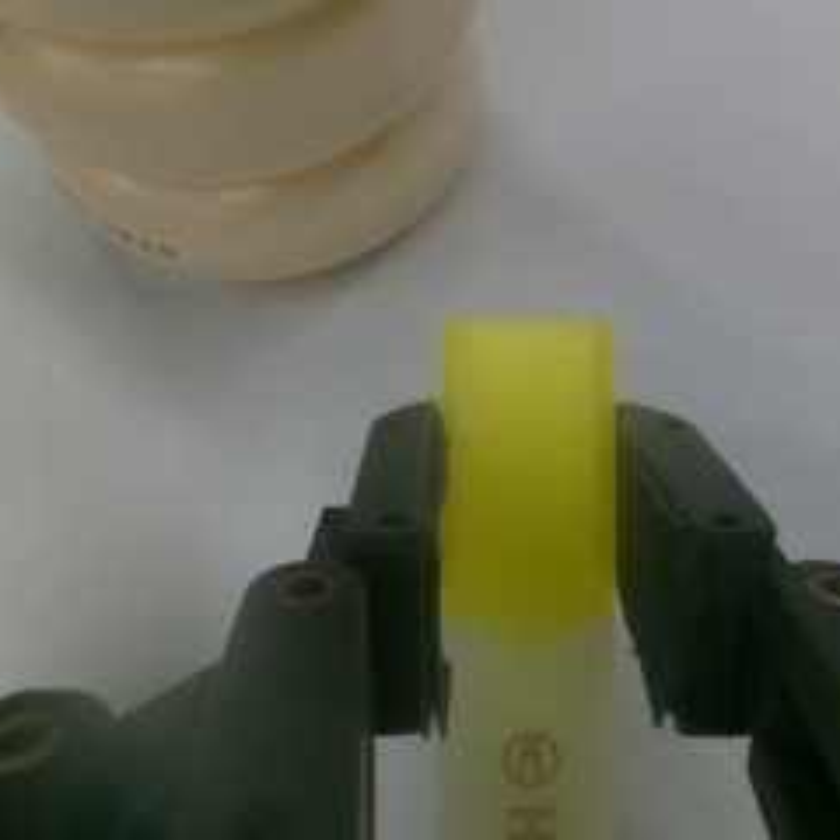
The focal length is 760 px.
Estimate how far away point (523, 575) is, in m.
0.093
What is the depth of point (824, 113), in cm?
19.2
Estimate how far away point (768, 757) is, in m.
0.070
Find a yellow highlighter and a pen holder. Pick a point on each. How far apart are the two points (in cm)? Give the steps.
Yellow highlighter: pixel (530, 509), depth ~ 9.3 cm
Pen holder: pixel (225, 120), depth ~ 12.8 cm
Gap in the image plane ~ 7.8 cm
Depth gap = 12.8 - 9.3 = 3.5 cm
Distance = sqrt(gap in the image plane**2 + depth gap**2) = sqrt(7.8**2 + 3.5**2) = 8.5 cm
